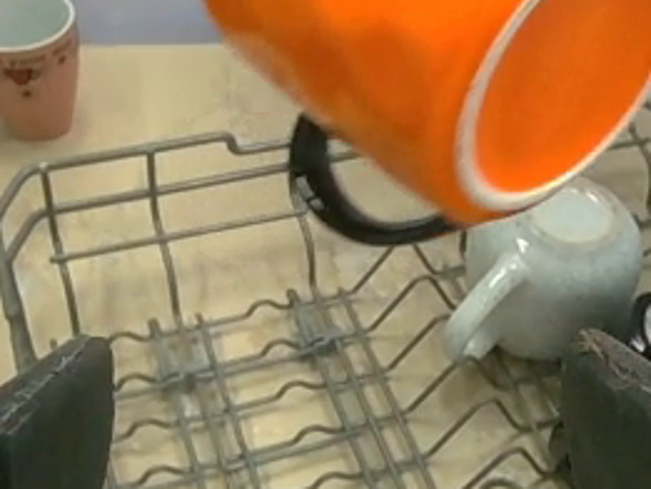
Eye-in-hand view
distance from camera to the surface at (422, 48) ... 19 centimeters.
distance from camera to the surface at (66, 462) ... 12 centimeters.
distance from camera to the surface at (113, 13) ... 77 centimeters.
distance from camera to the surface at (507, 243) ... 52 centimeters.
